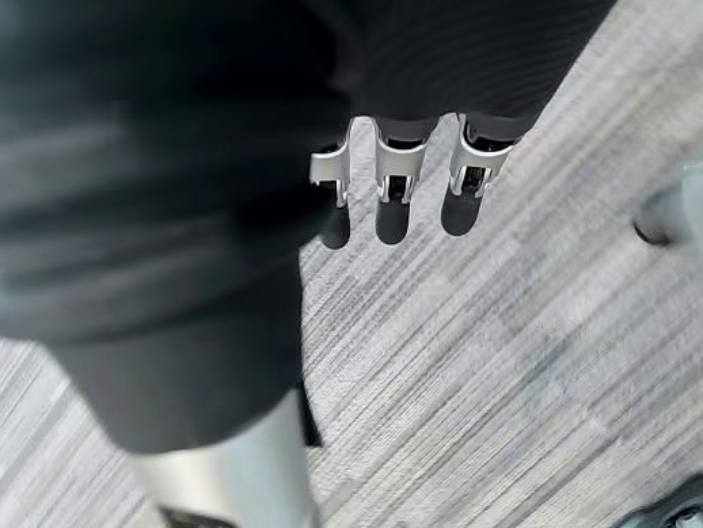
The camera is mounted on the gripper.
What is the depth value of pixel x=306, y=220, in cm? Relative to the camera, pixel x=306, y=220 sits at a depth of 6.2 cm.
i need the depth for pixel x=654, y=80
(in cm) The estimated depth of pixel x=654, y=80 from the camera is 48.8 cm.
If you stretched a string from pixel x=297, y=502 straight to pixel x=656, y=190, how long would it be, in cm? The distance of pixel x=297, y=502 from pixel x=656, y=190 is about 57.0 cm.
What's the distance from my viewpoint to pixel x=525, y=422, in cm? The camera sees pixel x=525, y=422 at a depth of 53.0 cm.
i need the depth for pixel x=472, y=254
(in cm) Relative to the camera, pixel x=472, y=254 sits at a depth of 55.7 cm.
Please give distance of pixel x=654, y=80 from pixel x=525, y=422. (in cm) The distance separating pixel x=654, y=80 and pixel x=525, y=422 is roughly 45.3 cm.
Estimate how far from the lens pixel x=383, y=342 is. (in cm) The scene depth at pixel x=383, y=342 is 60.0 cm.
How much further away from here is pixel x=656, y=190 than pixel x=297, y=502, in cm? The offset in depth of pixel x=656, y=190 relative to pixel x=297, y=502 is 41.1 cm.
